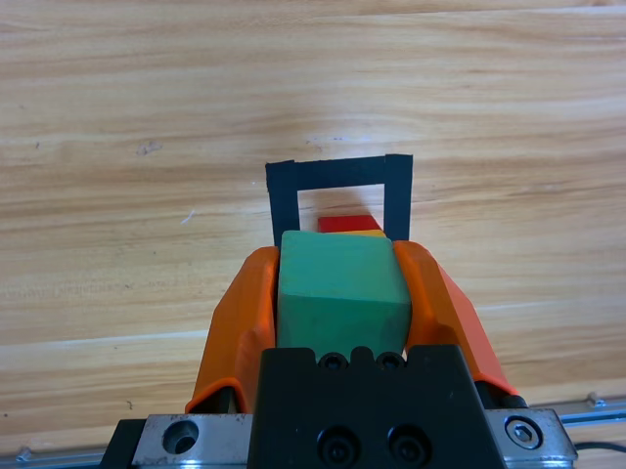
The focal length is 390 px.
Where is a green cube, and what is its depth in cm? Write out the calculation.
Pixel: (344, 300)
Edge pixels: (278, 294), (409, 297)
Size in the image = sqrt((409 - 278)^2 + (297 - 294)^2) = 131 px
Actual size: about 3.8 cm
Depth = focal length * actual size / size in the image = 390 * 3.8 / 131 = 11.3 cm
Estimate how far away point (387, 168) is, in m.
0.27
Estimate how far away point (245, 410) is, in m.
0.08
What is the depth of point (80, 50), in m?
0.23
